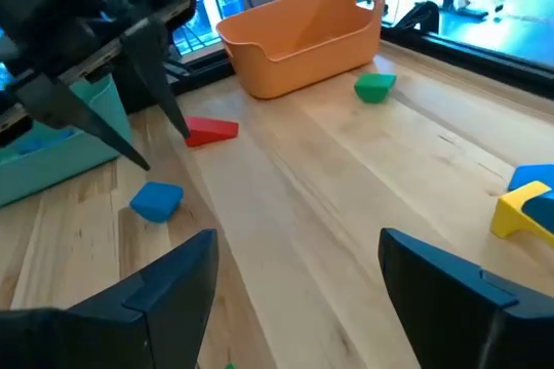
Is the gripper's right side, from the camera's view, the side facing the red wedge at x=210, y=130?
no
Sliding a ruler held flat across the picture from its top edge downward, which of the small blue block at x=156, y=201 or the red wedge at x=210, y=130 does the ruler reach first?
the red wedge
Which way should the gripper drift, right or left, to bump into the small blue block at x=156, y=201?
left
